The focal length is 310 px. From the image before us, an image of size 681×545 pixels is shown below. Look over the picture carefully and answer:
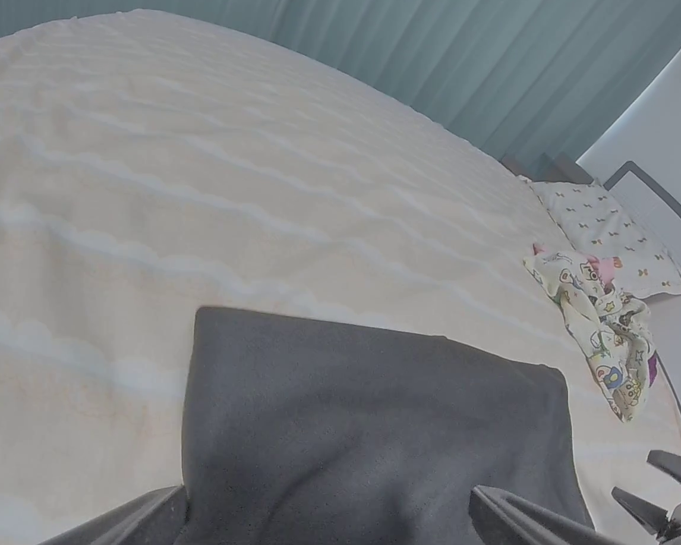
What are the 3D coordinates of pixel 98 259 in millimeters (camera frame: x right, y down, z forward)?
(-139, -14, 153)

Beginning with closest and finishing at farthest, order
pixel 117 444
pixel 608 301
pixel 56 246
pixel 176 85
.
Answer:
pixel 117 444, pixel 56 246, pixel 176 85, pixel 608 301

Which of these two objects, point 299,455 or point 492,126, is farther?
point 492,126

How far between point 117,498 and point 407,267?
0.903 feet

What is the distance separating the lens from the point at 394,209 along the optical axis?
0.366 m

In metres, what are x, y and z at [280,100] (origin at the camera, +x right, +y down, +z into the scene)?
(-0.092, -0.283, 0.481)

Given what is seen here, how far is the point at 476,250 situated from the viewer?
1.352 feet

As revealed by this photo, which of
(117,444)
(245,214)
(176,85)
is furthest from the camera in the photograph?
(176,85)

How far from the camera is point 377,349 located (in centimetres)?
17.1

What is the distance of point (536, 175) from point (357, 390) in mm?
1963

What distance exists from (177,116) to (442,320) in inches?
13.41

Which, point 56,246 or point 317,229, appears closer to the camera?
point 56,246

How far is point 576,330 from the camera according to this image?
0.414 metres

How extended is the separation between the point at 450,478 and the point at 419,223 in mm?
292

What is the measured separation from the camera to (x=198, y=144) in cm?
27.7

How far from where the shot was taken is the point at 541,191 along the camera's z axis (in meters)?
1.204

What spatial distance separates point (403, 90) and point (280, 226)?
1446mm

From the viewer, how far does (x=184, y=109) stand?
0.322 meters

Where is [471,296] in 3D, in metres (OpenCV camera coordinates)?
(0.140, 0.021, 0.317)

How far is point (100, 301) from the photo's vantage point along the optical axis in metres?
0.137

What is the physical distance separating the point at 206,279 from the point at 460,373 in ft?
0.578

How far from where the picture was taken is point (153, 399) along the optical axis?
0.387 feet

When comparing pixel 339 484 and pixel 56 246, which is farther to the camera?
pixel 56 246
